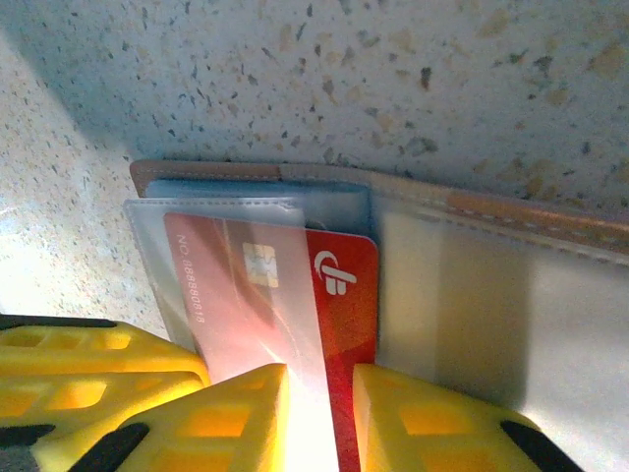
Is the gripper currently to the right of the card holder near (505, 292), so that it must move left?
Nope
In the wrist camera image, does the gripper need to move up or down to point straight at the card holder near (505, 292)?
Up
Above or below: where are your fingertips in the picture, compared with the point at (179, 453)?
Above
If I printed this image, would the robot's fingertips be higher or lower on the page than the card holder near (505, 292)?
Lower
